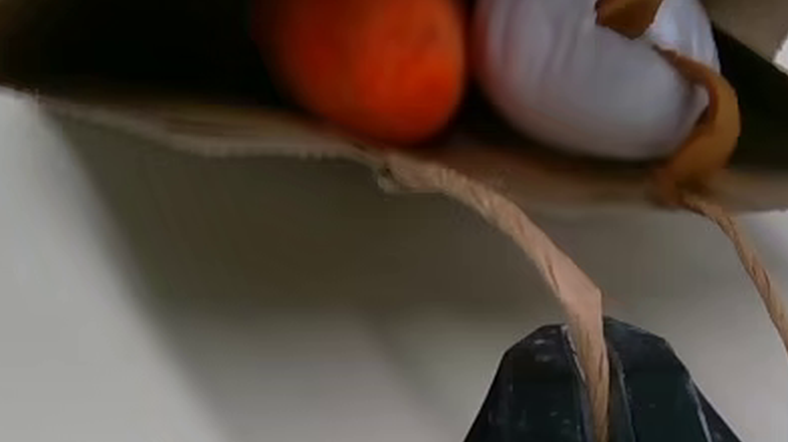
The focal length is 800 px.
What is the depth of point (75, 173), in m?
0.202
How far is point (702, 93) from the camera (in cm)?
16.9
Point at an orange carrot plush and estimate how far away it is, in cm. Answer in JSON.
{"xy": [358, 23], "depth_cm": 16.4}
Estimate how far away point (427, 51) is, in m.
0.169
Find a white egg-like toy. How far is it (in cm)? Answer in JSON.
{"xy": [581, 89], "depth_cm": 16.8}
